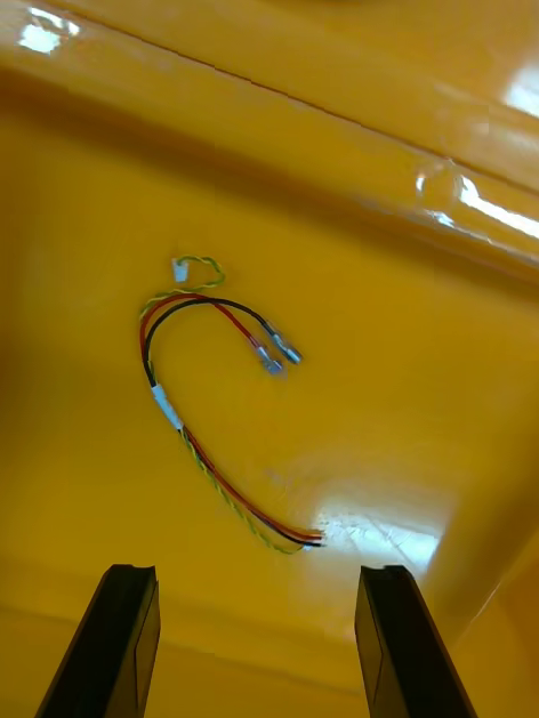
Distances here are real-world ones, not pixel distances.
Find the distance between pixel (296, 324) and pixel (177, 482).
=> 10.0 cm
How far away does pixel (475, 668) sit from the point where this was shot?
=> 25.4 cm
Estimate depth: pixel (220, 575).
=> 24.6 cm
